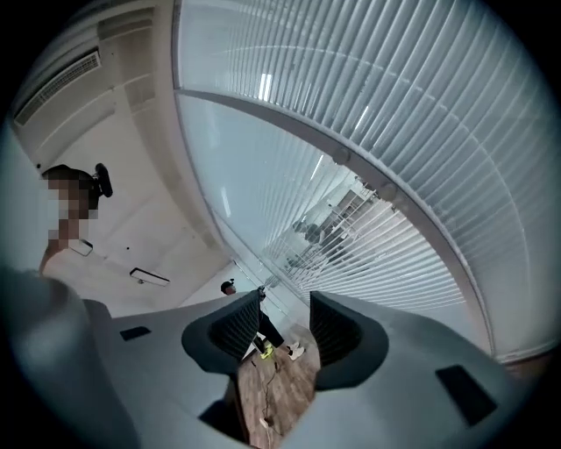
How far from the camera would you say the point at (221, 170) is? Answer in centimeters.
About 65.7 cm.
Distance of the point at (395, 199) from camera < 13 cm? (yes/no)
no
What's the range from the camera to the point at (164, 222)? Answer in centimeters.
It's 189.8 cm away.
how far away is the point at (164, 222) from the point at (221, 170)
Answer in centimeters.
It comes to 216.3 cm.
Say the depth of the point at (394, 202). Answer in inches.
Looks like 8.6 in.
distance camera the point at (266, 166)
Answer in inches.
16.4 in, roughly.
